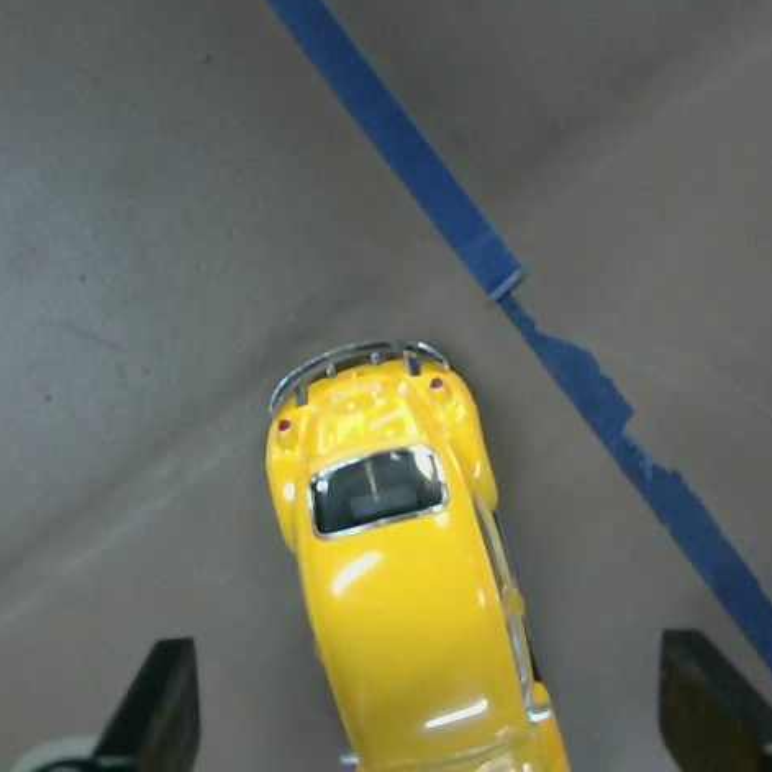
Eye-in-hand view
how far the yellow beetle car at pixel (384, 489) from gripper fingers
Roughly is fine. Tell me briefly.
The yellow beetle car at pixel (384, 489) lies roughly 4 cm from the fingertips.

